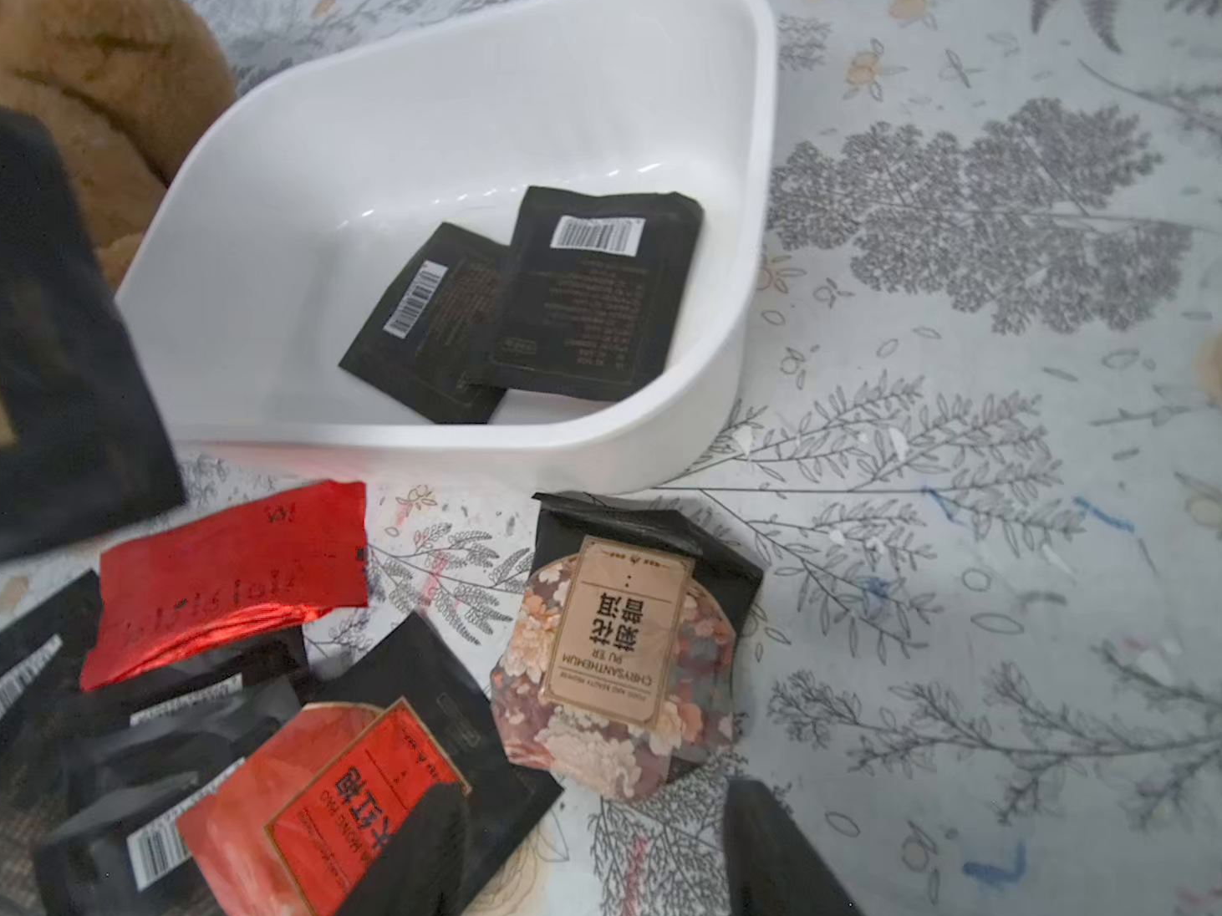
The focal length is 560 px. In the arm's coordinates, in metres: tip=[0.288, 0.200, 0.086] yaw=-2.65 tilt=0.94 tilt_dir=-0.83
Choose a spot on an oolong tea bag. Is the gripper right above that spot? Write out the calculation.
Oolong tea bag: pixel (611, 677)
Going straight down, the gripper lands at: (680, 799)
Error right in the image ≈ -0.017 m
Error up in the image ≈ 0.030 m
Image right, in the arm's axes = (cos(yaw), sin(yaw)) = (cos(-2.65), sin(-2.65)) = (-0.882, -0.472)
Image up, in the arm's axes = (-sin(yaw), cos(yaw)) = (0.472, -0.882)
Move = error right * image right + error up * image up = -0.017 * (-0.882, -0.472) + 0.030 * (0.472, -0.882) = (0.029, -0.018) m
Target = tip + move = (0.288, 0.200) + (0.029, -0.018) = (0.317, 0.182) m
Length of the move = sqrt(0.029^2 + (-0.018)^2) = 0.034 m
Lined up (within 0.02 m)? 0.034 >= 0.02, so no
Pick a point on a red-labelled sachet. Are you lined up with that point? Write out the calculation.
Red-labelled sachet: pixel (254, 569)
Going straight down, the gripper lands at: (680, 799)
Error right in the image ≈ -0.146 m
Error up in the image ≈ 0.067 m
Image right, in the arm's axes = (cos(yaw), sin(yaw)) = (cos(-2.65), sin(-2.65)) = (-0.882, -0.472)
Image up, in the arm's axes = (-sin(yaw), cos(yaw)) = (0.472, -0.882)
Move = error right * image right + error up * image up = -0.146 * (-0.882, -0.472) + 0.067 * (0.472, -0.882) = (0.160, 0.010) m
Target = tip + move = (0.288, 0.200) + (0.160, 0.010) = (0.448, 0.210) m
Length of the move = sqrt(0.160^2 + 0.010^2) = 0.160 m
Lined up (within 0.02 m)? 0.160 >= 0.02, so no
